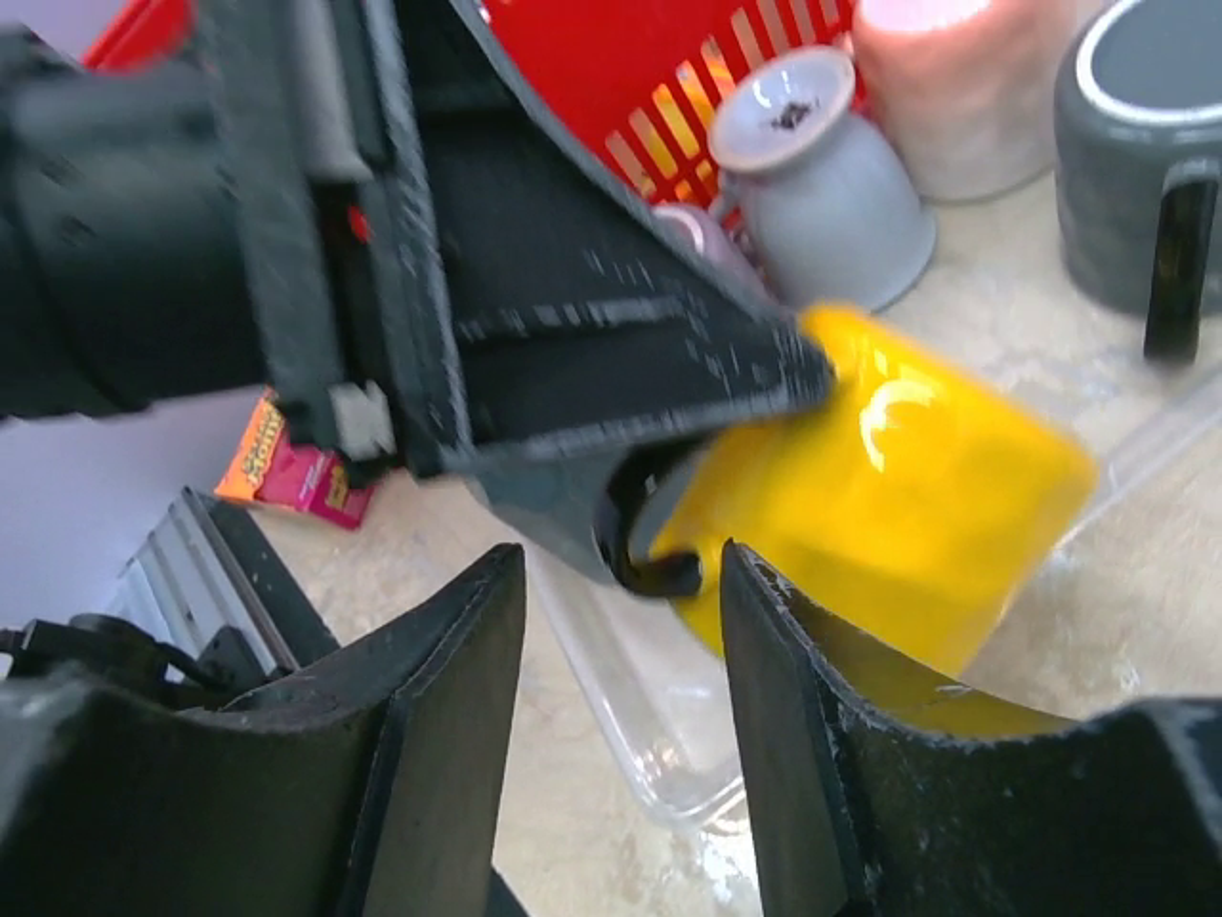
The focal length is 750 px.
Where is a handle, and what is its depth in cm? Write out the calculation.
Location: (1190, 191)
Opposite edges: (1167, 361), (1195, 160)
Size in the image = sqrt((1195 - 1167)^2 + (361 - 160)^2) = 203 px
Physical size ≈ 6.4 cm
Depth = focal length * physical size / size in the image = 750 * 6.4 / 203 = 23.6 cm
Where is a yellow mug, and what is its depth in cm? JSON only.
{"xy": [905, 501], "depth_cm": 16.0}
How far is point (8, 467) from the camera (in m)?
0.567
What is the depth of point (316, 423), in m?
0.108
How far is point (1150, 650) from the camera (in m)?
0.245
